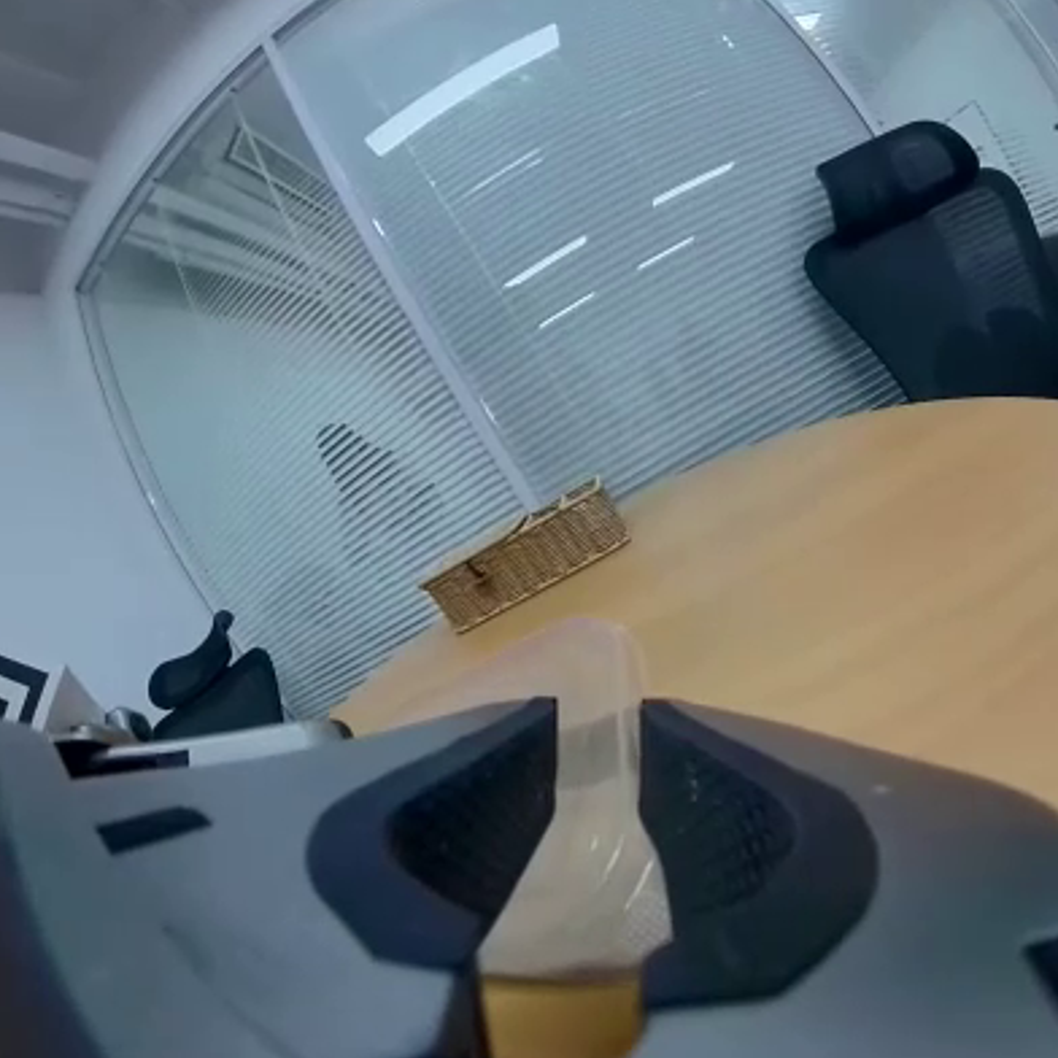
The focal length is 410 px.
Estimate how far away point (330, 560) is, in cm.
94.5
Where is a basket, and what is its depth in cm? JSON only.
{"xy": [527, 557], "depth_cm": 58.6}
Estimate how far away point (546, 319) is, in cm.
80.7
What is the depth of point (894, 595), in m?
0.218
